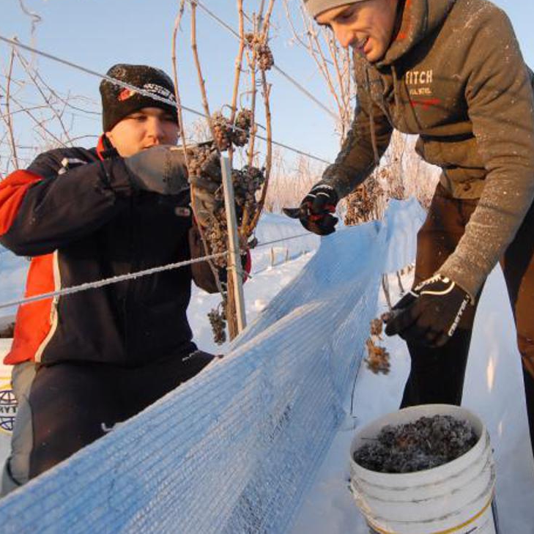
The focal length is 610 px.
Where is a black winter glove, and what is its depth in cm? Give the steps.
Location: (429, 312)
Edge pixels: (387, 334), (464, 290)
Apparent size = √((464 − 387)² + (334 − 290)²) = 89 px
True size ≈ 18.9 cm
Distance = focal length × true size / apparent size = 610 × 18.9 / 89 = 129.5 cm
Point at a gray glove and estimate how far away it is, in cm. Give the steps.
Location: (158, 170)
Edge pixels: (125, 163), (186, 176)
Apparent size = √((186 − 125)² + (176 − 163)²) = 62 px
True size ≈ 15.8 cm
Distance = focal length × true size / apparent size = 610 × 15.8 / 62 = 155.5 cm
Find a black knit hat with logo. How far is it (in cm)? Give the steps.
Location: (131, 97)
Edge pixels: (102, 100), (173, 83)
Apparent size = √((173 − 102)² + (100 − 83)²) = 73 px
True size ≈ 21.9 cm
Distance = focal length × true size / apparent size = 610 × 21.9 / 73 = 183.0 cm
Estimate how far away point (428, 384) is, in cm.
175.7
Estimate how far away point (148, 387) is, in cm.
171.7
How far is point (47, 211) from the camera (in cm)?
149.1
